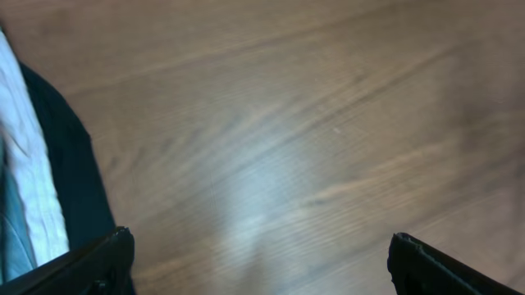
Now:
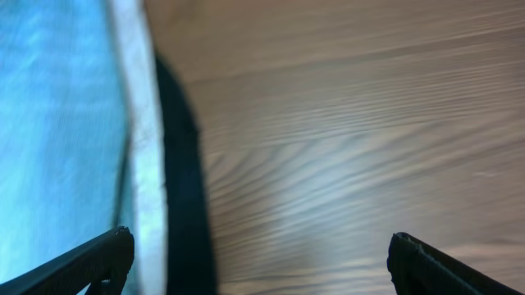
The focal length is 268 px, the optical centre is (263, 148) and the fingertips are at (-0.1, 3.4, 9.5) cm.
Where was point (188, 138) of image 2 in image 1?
[80, 147]
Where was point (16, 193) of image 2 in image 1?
out of view
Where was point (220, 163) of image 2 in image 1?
[114, 165]
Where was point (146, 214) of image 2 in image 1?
[41, 227]
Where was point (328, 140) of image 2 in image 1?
[212, 126]
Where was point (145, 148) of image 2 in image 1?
[27, 164]
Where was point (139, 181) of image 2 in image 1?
[24, 197]
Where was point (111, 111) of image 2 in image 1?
out of view
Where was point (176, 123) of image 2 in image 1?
[60, 135]
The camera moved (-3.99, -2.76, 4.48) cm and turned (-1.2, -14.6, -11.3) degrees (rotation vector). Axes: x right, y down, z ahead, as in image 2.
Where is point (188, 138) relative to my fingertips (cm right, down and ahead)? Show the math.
Same point in image 1: (80, 147)
Lens distortion: small, but the parallax is too slight for a reliable depth
Depth by eye ~ 27.5 cm
Right of the camera = (x - centre x) * depth / focal length = (188 - 263) * 27.5 / 268 = -7.7 cm
Down from the camera = (y - centre y) * depth / focal length = (138 - 148) * 27.5 / 268 = -1.0 cm
Offset = (right, down, depth) - fingertips = (-7.7, -1.0, 27.5) - (-0.1, 3.4, 9.5) = (-7.6, -4.4, 18.0) cm
Would the fingertips close on that exact spot? no
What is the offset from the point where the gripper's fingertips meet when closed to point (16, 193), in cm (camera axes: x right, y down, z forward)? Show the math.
Same point in image 1: out of view, so can't triangulate
Depth by eye ~ 20.3 cm
Right of the camera ~ -19.0 cm
Down from the camera ~ 3.5 cm
Offset = (right, down, depth) - fingertips = (-19.0, 3.5, 20.3) - (-0.1, 3.4, 9.5) = (-18.9, 0.1, 10.8) cm
Would the fingertips close on that exact spot? no
